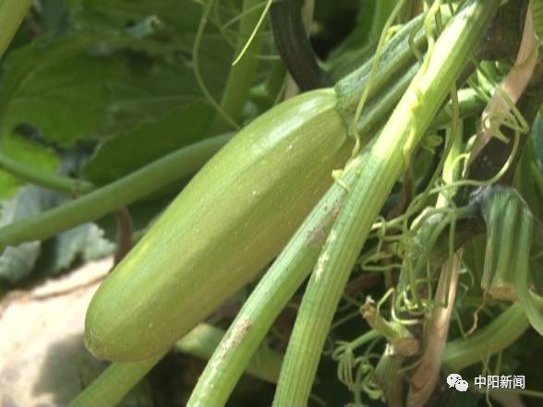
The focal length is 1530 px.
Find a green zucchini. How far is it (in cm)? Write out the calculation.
Position in the image: (220, 229)
Opposite edges: (96, 356), (336, 98)
Apparent span = √((336 − 96)² + (356 − 98)²) = 352 px
Real span ≈ 20.0 cm
Distance = focal length × real span / apparent span = 1530 × 20.0 / 352 = 86.9 cm
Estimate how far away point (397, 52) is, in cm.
85.8
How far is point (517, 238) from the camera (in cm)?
84.6
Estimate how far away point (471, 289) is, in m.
1.05
